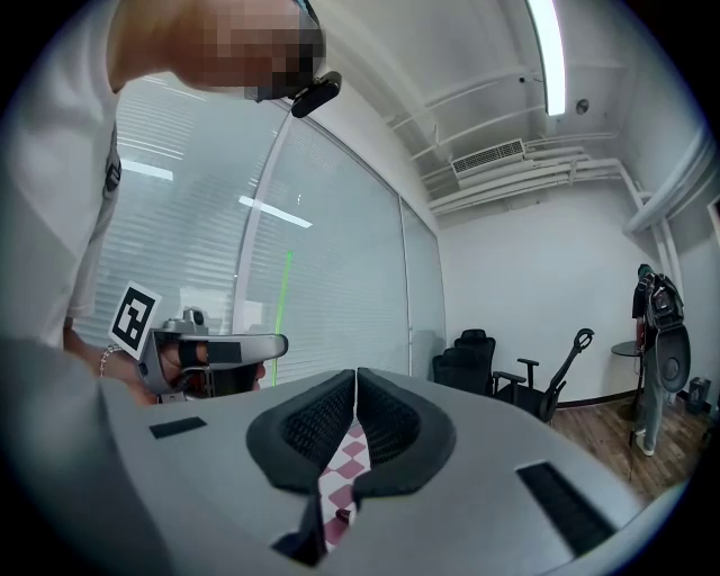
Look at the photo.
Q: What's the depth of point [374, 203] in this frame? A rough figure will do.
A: 112 centimetres
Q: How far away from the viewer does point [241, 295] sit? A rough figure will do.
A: 46 centimetres
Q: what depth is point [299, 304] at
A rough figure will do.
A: 62 centimetres
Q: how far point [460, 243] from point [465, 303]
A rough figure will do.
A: 85 centimetres
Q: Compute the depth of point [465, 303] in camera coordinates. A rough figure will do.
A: 202 centimetres
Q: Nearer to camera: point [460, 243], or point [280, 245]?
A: point [280, 245]
